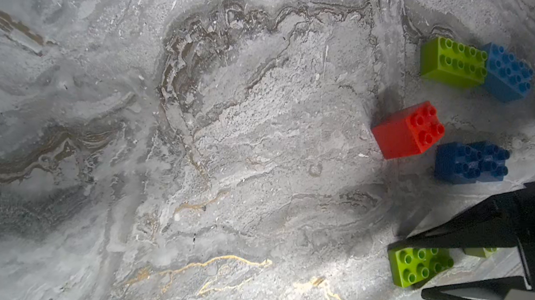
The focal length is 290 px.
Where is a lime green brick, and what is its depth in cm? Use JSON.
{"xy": [454, 63], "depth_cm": 28.6}
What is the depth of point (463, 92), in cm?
31.9
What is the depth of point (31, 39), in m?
0.196
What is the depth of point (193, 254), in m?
0.221
